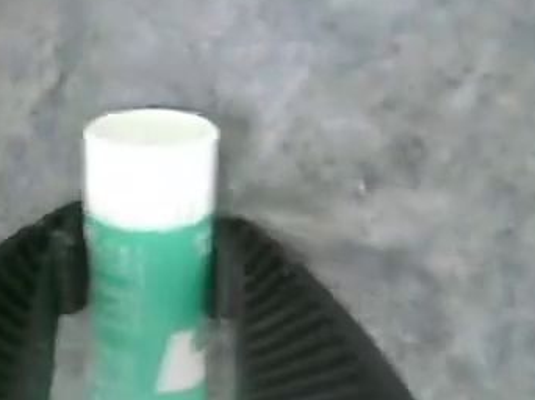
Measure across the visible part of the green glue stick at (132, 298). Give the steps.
True size ≈ 1.9 cm
Opposite edges: (89, 297), (204, 302)
Apparent size = sqrt((204 - 89)^2 + (302 - 297)^2) = 115 px
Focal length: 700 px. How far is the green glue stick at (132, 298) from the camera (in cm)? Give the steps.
Depth = focal length * true size / apparent size = 700 * 1.9 / 115 = 11.6 cm
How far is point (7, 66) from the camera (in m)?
0.113
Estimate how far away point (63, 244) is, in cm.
11.2
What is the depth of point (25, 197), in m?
0.119
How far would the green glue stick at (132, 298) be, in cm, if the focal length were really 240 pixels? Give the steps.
Depth = focal length * true size / apparent size = 240 * 1.9 / 115 = 4.0 cm
